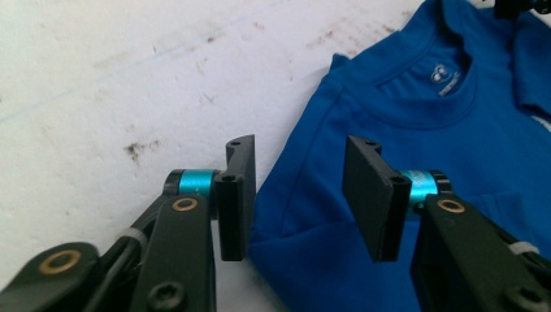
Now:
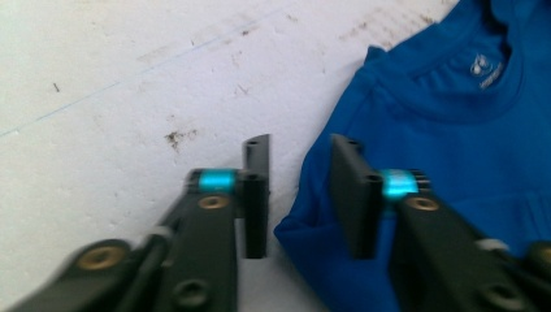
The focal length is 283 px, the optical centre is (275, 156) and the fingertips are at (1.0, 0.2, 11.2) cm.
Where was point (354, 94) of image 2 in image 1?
[321, 101]
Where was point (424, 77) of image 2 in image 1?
[387, 85]
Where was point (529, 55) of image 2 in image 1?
[482, 65]
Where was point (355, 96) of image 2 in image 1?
[322, 104]
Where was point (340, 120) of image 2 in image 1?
[307, 128]
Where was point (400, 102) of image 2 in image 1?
[366, 109]
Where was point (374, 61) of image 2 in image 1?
[340, 69]
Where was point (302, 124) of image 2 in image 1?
[269, 132]
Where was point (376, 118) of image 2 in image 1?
[342, 126]
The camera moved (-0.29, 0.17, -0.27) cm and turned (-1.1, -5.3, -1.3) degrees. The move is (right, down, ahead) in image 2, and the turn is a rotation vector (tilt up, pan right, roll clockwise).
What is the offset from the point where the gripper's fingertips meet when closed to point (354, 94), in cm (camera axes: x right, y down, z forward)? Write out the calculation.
Match in image 1: (321, 101)
Lens distortion: small
With the camera's turn undone = (321, 101) rotated by (1.1, 5.3, 1.3) degrees = (350, 96)
Parallax in x = 350 - 354 = -4 px, too small to triangulate
Estimated depth ≈ 12.9 cm
Right of the camera = (x - centre x) × depth / focal length = (354 - 275) × 12.9 / 283 = 3.6 cm
Down from the camera = (y - centre y) × depth / focal length = (94 - 156) × 12.9 / 283 = -2.8 cm
Offset = (right, down, depth) - fingertips = (3.6, -2.8, 12.9) - (1.0, 0.2, 11.2) = (2.6, -3.0, 1.7) cm
If I closed now, would that point be between the fingertips? no
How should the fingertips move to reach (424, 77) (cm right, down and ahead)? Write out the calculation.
Match in image 1: (387, 85)
Lens distortion: small
With the camera's turn undone = (387, 85) rotated by (1.1, 5.3, 1.3) degrees = (421, 79)
Parallax in x = 421 - 424 = -3 px, too small to triangulate
Estimated depth ≈ 15.8 cm
Right of the camera = (x - centre x) × depth / focal length = (424 - 275) × 15.8 / 283 = 8.3 cm
Down from the camera = (y - centre y) × depth / focal length = (77 - 156) × 15.8 / 283 = -4.4 cm
Offset = (right, down, depth) - fingertips = (8.3, -4.4, 15.8) - (1.0, 0.2, 11.2) = (7.3, -4.6, 4.6) cm
If I closed now, would that point be between the fingertips? no
